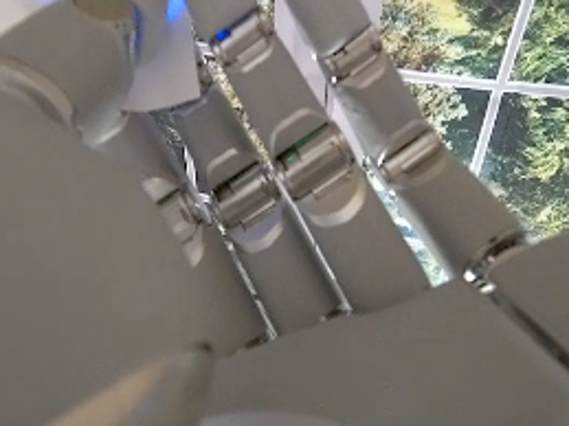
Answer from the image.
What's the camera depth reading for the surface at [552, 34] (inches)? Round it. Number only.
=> 17
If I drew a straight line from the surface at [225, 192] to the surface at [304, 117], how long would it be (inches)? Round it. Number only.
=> 1
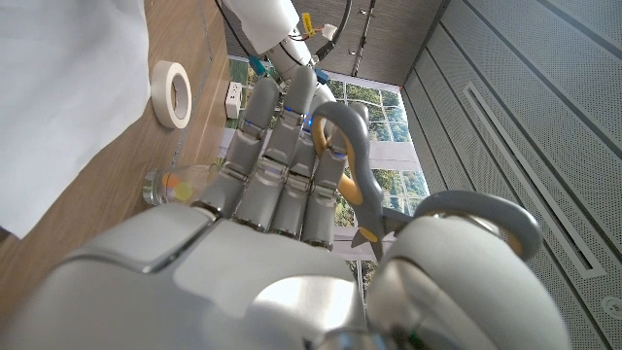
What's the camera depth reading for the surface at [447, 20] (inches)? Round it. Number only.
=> 71
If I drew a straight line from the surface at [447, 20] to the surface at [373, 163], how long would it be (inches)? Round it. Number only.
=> 68
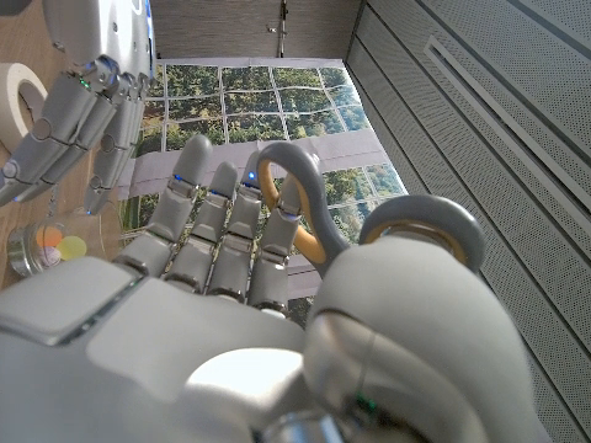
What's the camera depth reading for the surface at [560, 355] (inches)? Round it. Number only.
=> 48
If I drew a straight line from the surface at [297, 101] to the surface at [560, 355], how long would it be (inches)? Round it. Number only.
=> 55
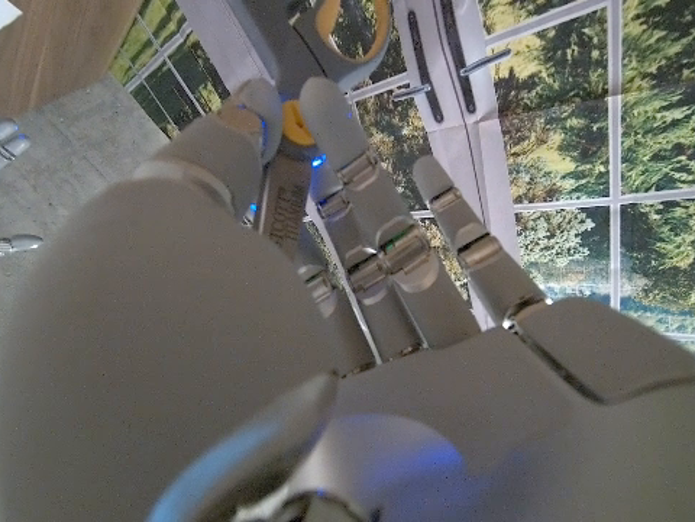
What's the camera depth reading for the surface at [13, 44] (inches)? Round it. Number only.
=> 20
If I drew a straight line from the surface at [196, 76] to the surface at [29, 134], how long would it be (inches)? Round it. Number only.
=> 16
